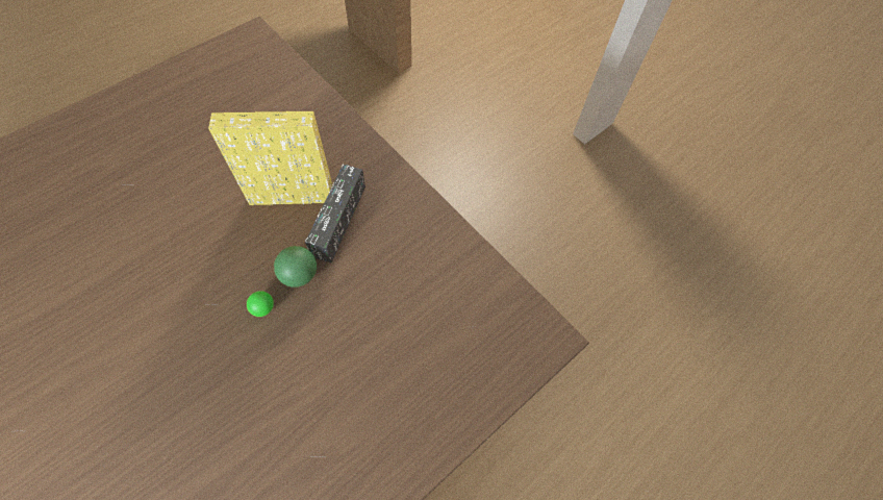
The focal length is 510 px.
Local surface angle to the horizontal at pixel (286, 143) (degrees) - 90 deg
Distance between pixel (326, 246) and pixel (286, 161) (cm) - 15.8 cm
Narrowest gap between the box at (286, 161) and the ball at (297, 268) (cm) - 11.7 cm
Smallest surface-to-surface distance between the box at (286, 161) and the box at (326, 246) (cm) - 0.7 cm
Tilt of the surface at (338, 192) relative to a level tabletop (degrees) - 0 deg
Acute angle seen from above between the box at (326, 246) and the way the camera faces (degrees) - 13 deg
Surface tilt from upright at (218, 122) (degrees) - 88 deg
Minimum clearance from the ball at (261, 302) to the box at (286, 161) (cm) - 19.1 cm
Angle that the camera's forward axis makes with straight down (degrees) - 28 deg
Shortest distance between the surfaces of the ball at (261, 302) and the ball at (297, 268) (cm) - 2.8 cm
